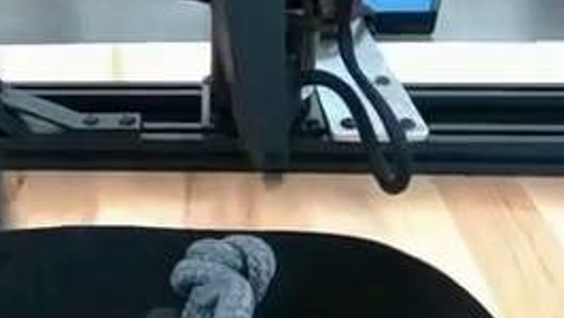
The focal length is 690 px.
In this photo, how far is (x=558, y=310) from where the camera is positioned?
0.302 metres

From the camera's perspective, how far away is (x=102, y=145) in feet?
1.168

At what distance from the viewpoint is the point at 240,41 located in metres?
0.125

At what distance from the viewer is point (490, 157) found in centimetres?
38.7

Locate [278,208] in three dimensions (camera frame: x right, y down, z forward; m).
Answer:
(-0.003, 0.025, 0.346)

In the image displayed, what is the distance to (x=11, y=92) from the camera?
365 mm

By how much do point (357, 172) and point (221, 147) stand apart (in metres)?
0.072

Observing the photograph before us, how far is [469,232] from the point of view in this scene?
0.342 meters

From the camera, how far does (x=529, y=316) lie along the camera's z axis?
11.66 inches

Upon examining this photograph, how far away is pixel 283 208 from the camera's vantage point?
346 millimetres

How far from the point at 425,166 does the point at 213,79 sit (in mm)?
120

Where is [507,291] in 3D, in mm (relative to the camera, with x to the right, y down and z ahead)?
(91, 56, 309)

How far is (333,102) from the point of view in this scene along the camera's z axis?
38.3cm

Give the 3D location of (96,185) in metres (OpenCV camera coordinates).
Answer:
(-0.096, 0.013, 0.350)
